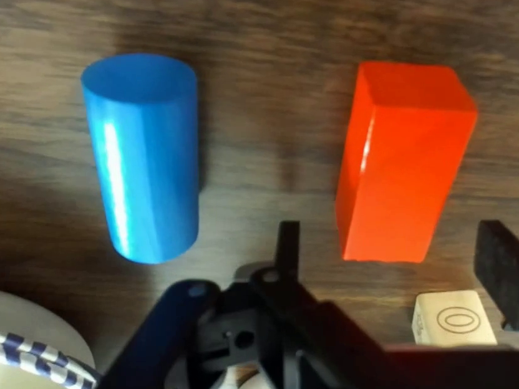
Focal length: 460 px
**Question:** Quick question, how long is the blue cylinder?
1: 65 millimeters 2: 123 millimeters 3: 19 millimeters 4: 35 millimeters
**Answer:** 1

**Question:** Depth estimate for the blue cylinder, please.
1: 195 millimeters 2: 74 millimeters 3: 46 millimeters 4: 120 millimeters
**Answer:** 4

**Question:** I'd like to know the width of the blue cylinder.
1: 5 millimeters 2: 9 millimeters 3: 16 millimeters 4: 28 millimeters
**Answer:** 4

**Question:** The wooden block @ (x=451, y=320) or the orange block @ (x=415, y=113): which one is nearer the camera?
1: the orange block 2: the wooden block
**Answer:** 1

